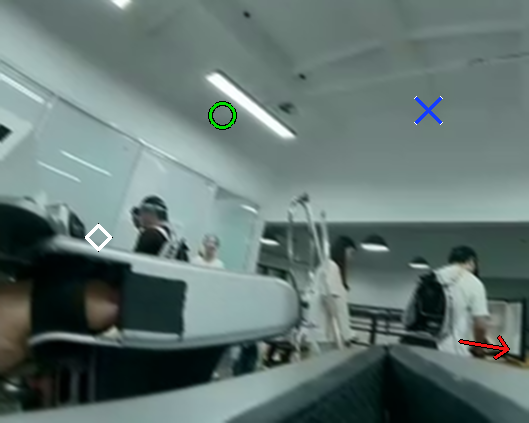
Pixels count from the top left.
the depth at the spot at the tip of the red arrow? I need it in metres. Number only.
1.60

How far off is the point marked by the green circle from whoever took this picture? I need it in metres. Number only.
4.69

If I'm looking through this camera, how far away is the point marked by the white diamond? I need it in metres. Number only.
3.75

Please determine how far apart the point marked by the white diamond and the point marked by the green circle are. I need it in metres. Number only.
2.36

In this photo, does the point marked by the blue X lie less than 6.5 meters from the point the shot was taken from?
yes

